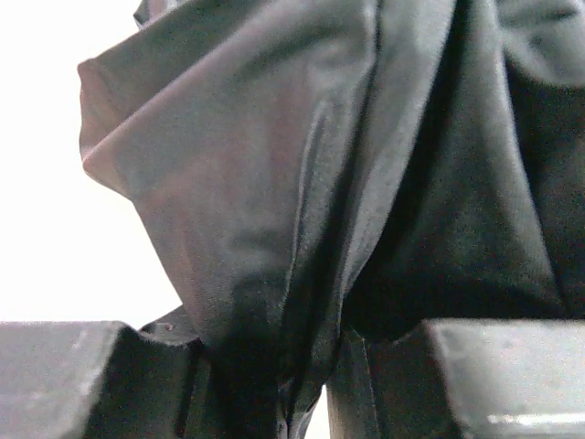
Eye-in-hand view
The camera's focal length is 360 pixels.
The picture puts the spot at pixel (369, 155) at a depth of 7.7cm.
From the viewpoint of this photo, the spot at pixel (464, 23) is 7.9cm away.
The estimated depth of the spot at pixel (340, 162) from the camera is 7.7cm.
